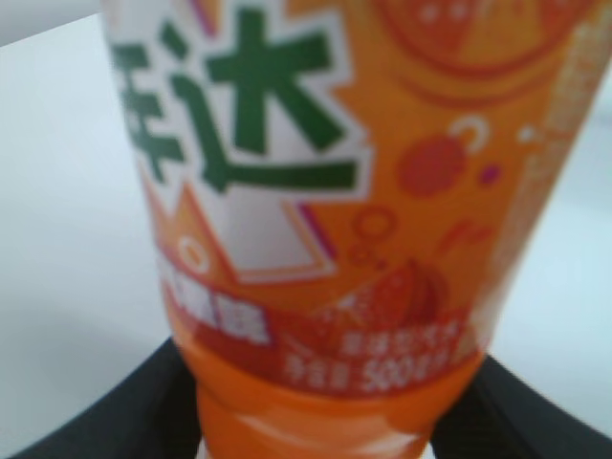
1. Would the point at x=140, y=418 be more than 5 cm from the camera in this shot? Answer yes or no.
yes
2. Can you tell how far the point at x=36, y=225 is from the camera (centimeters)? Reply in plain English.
It's about 23.0 cm away.
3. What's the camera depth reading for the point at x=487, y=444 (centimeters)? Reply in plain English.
It's 8.0 cm away.
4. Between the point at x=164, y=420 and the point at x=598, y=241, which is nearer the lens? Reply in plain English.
The point at x=164, y=420 sits closer.
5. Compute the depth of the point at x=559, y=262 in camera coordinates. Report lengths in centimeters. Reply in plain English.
About 22.1 cm from the camera.
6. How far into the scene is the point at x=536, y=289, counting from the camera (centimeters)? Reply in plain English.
Depth: 20.7 cm.
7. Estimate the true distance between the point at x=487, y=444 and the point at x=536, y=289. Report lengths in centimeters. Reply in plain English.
Roughly 14.6 cm in a straight line.
